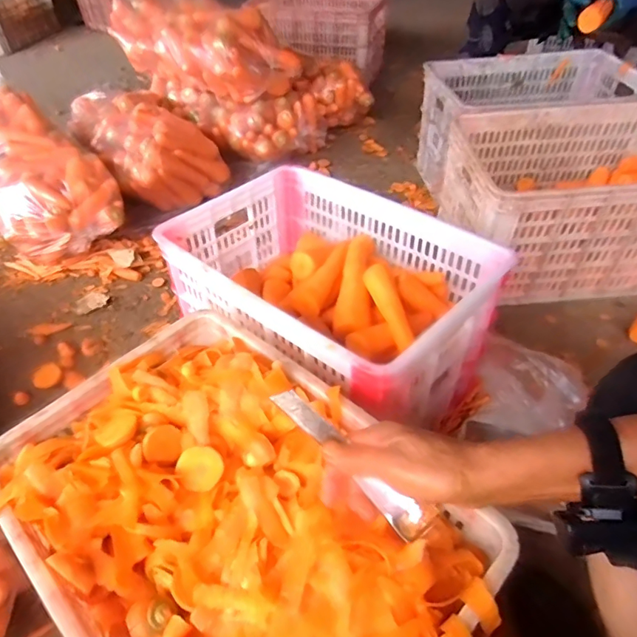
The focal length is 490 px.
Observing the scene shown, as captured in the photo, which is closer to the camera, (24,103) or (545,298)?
(545,298)

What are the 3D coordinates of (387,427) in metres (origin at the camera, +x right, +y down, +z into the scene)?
(0.057, 0.091, 0.407)

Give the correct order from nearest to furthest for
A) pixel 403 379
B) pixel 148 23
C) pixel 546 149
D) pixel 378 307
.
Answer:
pixel 403 379 → pixel 378 307 → pixel 546 149 → pixel 148 23

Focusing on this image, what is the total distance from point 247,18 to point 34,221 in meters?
0.781

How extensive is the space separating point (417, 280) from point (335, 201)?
0.247 meters

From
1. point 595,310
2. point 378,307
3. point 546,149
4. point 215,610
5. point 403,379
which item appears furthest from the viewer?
point 546,149

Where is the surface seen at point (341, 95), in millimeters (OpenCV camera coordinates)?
(67, -682, 1553)

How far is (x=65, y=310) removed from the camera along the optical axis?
1.090 metres

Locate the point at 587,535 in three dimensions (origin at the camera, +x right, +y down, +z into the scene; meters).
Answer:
(0.205, 0.166, 0.377)

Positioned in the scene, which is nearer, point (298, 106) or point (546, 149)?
point (546, 149)

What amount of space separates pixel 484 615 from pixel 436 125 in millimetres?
1193

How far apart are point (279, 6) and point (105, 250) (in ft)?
4.006

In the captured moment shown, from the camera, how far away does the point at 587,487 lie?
356 millimetres

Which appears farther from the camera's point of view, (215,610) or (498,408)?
(498,408)

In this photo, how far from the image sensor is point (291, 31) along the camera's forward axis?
173.4cm

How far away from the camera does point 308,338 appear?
2.149 ft

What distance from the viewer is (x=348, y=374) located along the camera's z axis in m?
0.623

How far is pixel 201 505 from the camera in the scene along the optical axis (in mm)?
542

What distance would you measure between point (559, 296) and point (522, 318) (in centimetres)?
12.4

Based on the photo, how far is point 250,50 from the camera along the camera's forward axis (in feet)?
4.457

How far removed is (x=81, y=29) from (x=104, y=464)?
252.4 cm

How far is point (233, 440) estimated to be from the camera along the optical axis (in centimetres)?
58.7

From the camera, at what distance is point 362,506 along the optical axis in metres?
0.418
